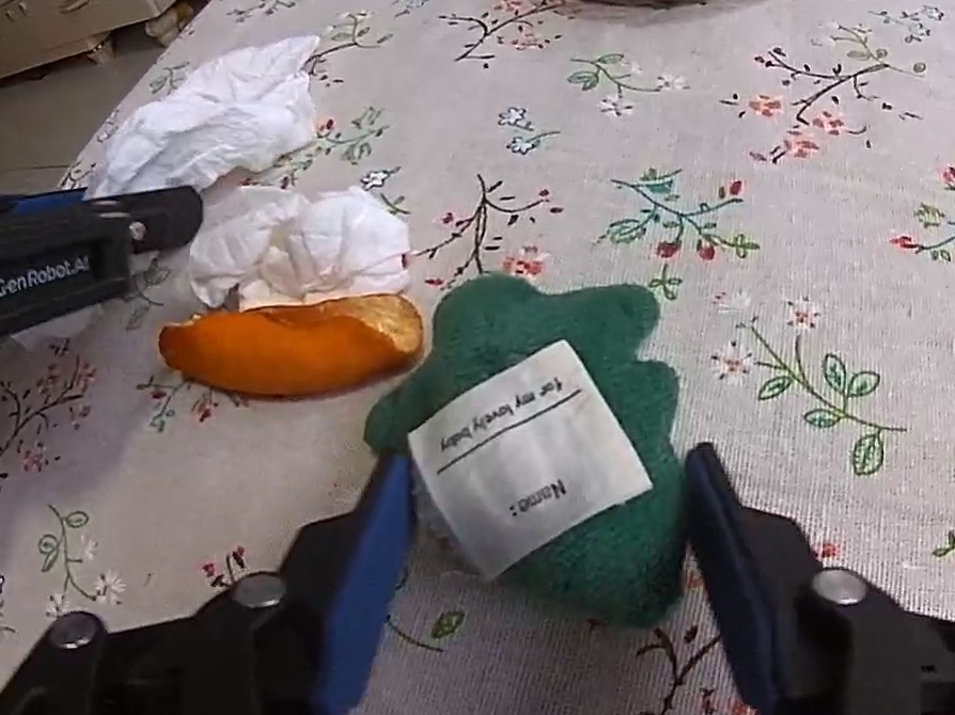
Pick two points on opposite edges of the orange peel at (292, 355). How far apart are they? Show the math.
Physical size ~ 2.2 cm
Edges: (288, 304), (297, 399)
Apparent size = sqrt((297 - 288)**2 + (399 - 304)**2) = 95 px
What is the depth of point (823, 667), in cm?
6.5
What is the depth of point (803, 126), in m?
0.174
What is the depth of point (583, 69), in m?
0.204
